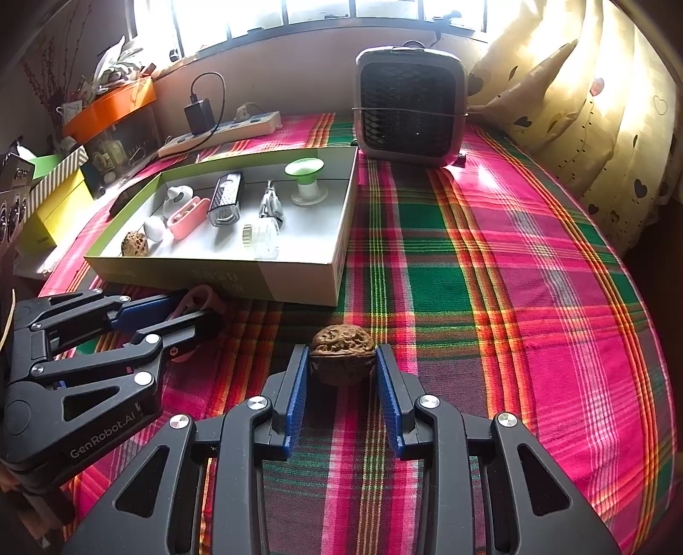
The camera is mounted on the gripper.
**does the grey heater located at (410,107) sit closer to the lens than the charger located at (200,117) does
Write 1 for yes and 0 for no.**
1

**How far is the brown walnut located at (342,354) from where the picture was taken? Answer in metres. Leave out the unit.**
0.105

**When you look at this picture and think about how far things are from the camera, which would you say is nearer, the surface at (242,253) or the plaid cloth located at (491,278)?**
plaid cloth located at (491,278)

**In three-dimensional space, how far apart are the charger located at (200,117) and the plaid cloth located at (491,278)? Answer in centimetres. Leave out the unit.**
51.5

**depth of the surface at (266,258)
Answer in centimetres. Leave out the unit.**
17.0

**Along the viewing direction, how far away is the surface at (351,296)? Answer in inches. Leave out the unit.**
6.0

